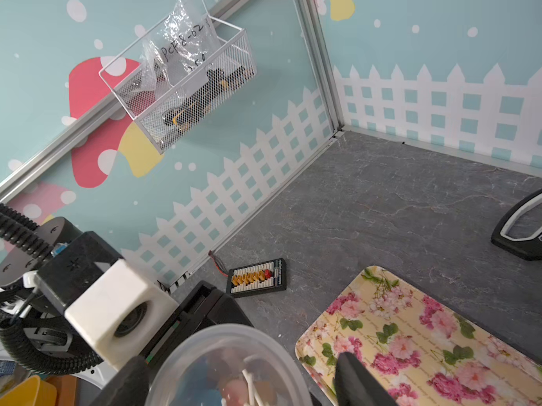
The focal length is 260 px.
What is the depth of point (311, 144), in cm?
85.3
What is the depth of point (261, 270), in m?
0.599
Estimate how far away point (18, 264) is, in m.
0.179
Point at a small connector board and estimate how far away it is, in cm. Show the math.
Location: (256, 279)
Opposite edges: (253, 264), (258, 294)
Size in pixels = sqrt((258 - 253)**2 + (294 - 264)**2) = 30 px
True size ~ 6.8 cm
Depth = focal length * true size / size in pixels = 260 * 6.8 / 30 = 58.9 cm
